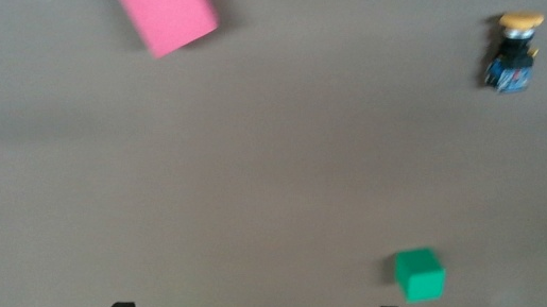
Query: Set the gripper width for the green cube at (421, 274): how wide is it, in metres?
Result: I'd estimate 0.066 metres.
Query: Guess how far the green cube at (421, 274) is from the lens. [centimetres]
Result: Around 54.4 centimetres.
